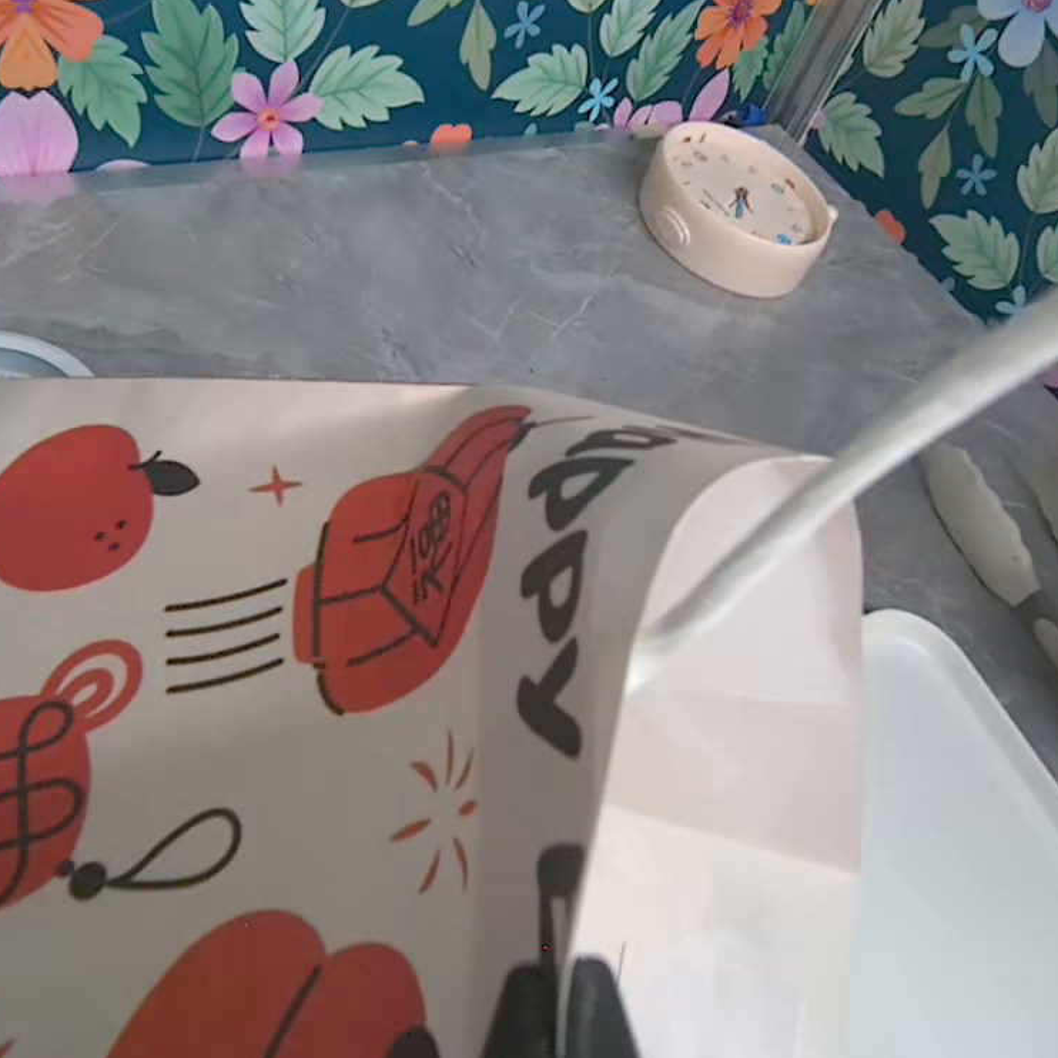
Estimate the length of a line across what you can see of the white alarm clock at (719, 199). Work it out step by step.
Physical size ≈ 11.7 cm
Edge pixels: (653, 155), (812, 261)
Size in the image = √((812 - 653)² + (261 - 155)²) = 191 px
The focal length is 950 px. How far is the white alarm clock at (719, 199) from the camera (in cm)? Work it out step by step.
Depth = focal length · physical size / size in the image = 950 · 11.7 / 191 = 58.2 cm
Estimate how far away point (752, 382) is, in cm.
55.3
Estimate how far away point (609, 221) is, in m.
0.606
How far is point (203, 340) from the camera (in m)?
0.424
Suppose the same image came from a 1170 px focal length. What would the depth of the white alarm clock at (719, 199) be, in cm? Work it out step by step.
Depth = focal length · physical size / size in the image = 1170 · 11.7 / 191 = 71.7 cm
